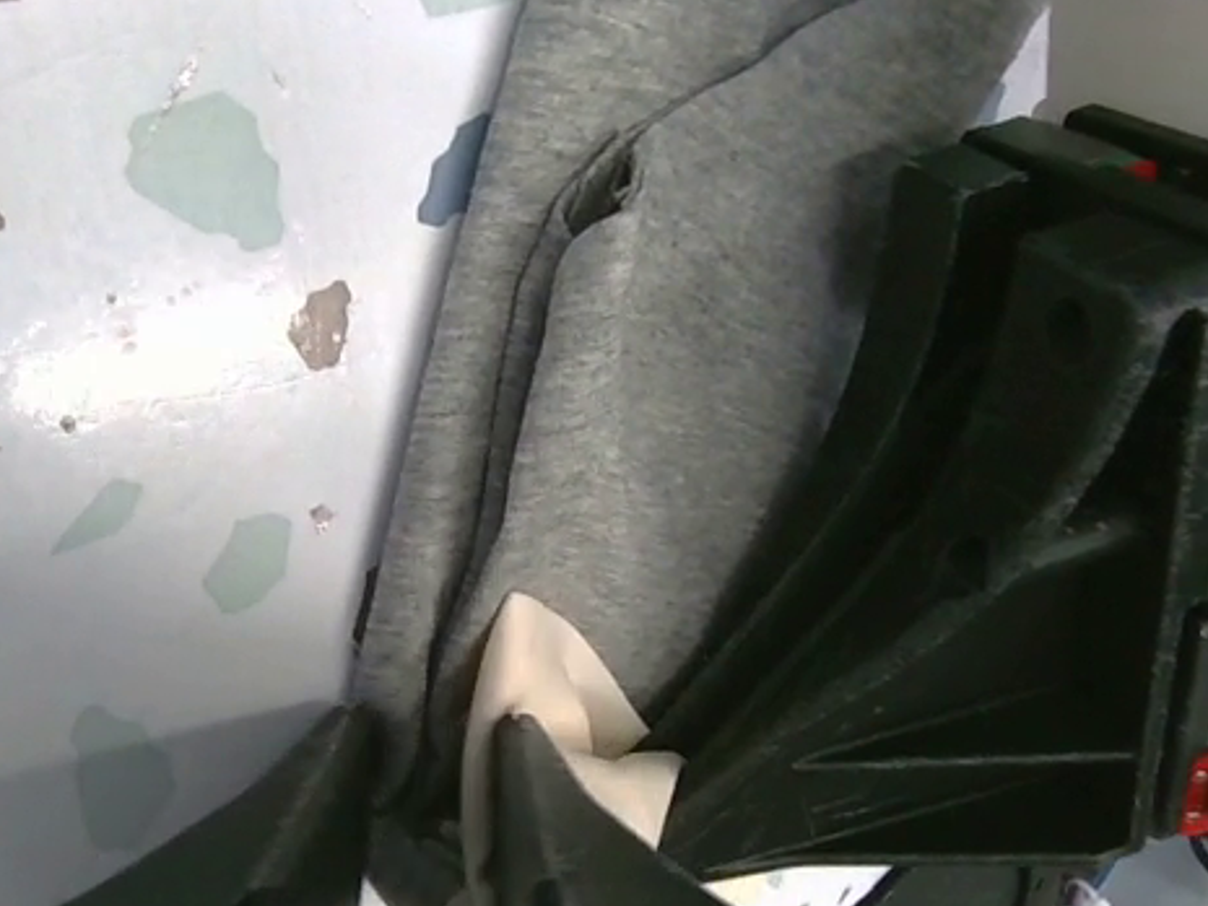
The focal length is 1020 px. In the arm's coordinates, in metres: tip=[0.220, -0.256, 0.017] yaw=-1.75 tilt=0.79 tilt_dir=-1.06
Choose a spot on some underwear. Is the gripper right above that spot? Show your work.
Underwear: pixel (679, 325)
Going straight down, the gripper lands at: (422, 724)
Offset right in the picture: about 0.046 m
Offset up in the picture: about 0.054 m
Picture right, in the arm's axes = (cos(yaw), sin(yaw)) = (cos(-1.75), sin(-1.75)) = (-0.178, -0.984)
Picture up, in the arm's axes = (-sin(yaw), cos(yaw)) = (0.984, -0.178)
Move = offset right * picture right + offset up * picture up = 0.046 * (-0.178, -0.984) + 0.054 * (0.984, -0.178) = (0.045, -0.055) m
Goal = tip + move = (0.220, -0.256) + (0.045, -0.055) = (0.265, -0.311) m
Distance to move = sqrt(0.045^2 + (-0.055)^2) = 0.071 m
Lined up (within 0.02 m)? 0.071 >= 0.02, so no
